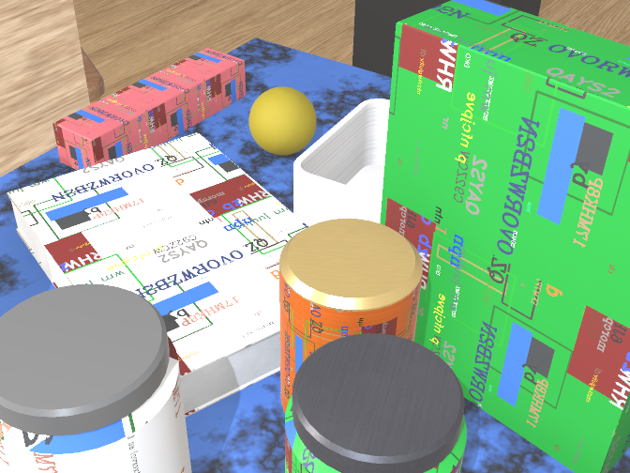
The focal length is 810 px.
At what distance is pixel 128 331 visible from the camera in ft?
1.137

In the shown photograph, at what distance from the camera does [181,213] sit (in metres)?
0.575

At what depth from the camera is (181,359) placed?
1.510 feet

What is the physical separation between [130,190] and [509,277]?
0.989 ft

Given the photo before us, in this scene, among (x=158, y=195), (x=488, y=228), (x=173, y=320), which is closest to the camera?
(x=488, y=228)

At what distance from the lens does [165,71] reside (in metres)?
0.748

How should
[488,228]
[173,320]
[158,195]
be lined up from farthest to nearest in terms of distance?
[158,195]
[173,320]
[488,228]

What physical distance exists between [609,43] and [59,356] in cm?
28.6

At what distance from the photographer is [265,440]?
18.04 inches

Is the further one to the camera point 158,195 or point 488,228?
point 158,195

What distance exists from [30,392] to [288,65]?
594mm

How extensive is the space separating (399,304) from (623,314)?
103 millimetres

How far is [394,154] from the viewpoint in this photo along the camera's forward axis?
0.442 metres

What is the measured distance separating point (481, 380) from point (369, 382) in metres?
0.137

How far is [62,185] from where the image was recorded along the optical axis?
0.602 meters

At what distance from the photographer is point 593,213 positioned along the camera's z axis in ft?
1.197

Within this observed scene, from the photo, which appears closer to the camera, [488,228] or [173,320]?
[488,228]

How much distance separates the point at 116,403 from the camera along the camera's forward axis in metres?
0.319

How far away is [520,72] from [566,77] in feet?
0.065

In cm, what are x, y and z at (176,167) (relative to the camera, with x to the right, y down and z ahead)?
(-10.7, -5.3, 62.5)

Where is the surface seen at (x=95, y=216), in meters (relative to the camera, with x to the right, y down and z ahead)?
(-0.156, -0.014, 0.571)

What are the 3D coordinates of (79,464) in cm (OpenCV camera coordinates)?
(-9.5, 9.1, 32.4)
